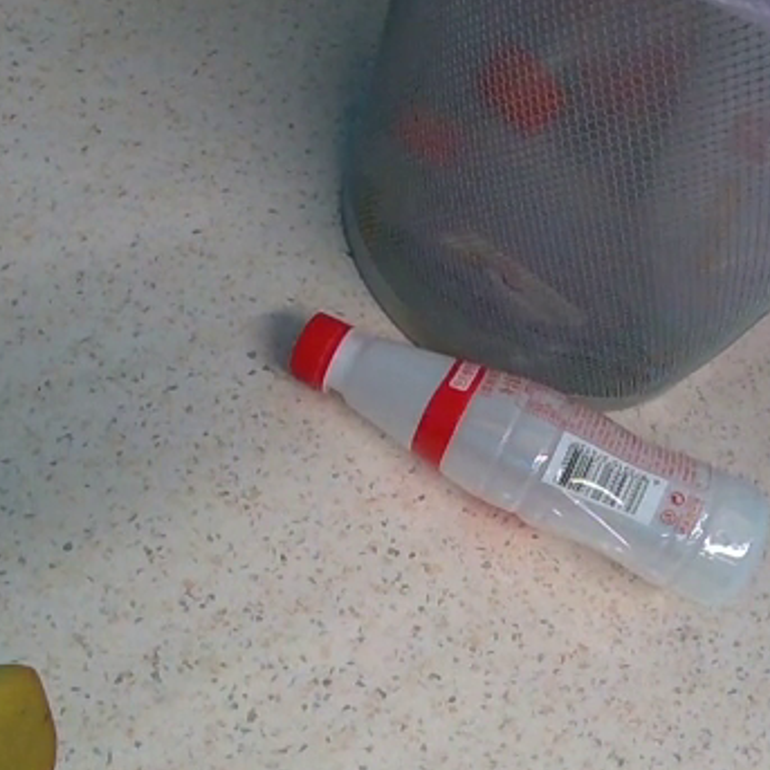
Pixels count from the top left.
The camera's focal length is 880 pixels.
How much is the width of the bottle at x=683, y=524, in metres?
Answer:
0.050 m
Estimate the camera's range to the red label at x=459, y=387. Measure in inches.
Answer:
13.9 in
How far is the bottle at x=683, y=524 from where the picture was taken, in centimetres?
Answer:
34.0 cm
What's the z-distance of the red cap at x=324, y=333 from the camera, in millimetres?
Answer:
362 mm
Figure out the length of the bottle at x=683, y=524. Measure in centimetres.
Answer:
20.4 cm
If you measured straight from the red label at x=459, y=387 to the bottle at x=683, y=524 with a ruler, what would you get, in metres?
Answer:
0.103 m
